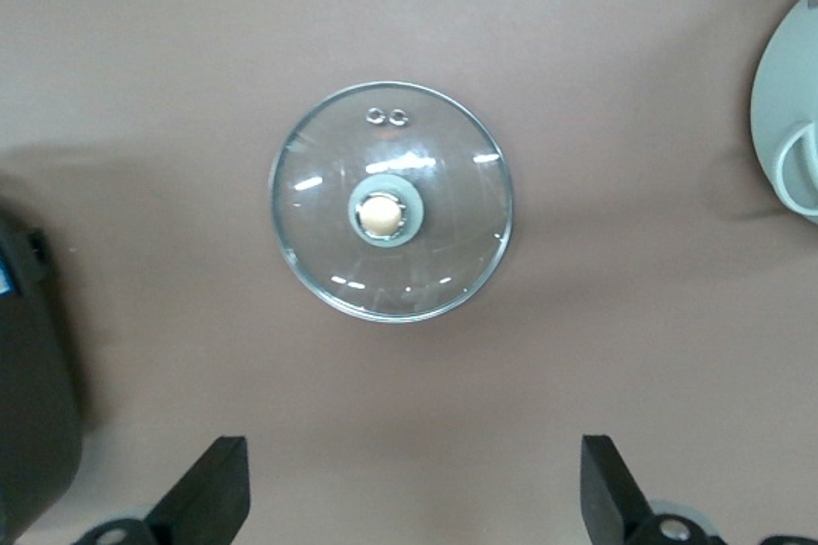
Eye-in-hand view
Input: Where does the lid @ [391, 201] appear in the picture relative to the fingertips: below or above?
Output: above
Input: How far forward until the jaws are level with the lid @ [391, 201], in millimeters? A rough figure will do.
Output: 341
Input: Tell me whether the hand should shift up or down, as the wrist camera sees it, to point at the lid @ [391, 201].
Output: up
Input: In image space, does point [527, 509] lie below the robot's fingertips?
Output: yes
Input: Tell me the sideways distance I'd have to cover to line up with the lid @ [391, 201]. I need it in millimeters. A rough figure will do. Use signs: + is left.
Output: +44
